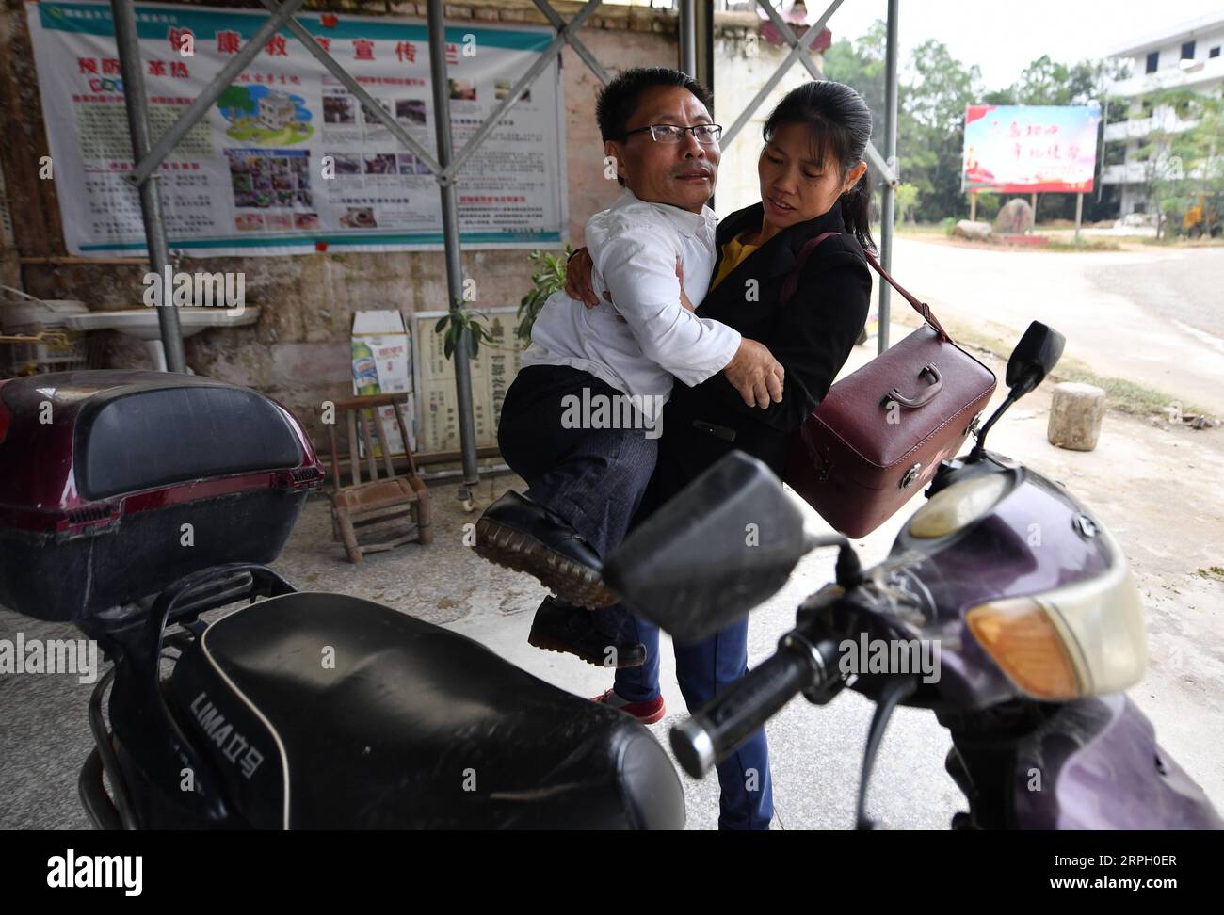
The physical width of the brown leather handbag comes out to 1 ft.
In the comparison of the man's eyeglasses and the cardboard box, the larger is the cardboard box.
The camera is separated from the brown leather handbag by 4 ft.
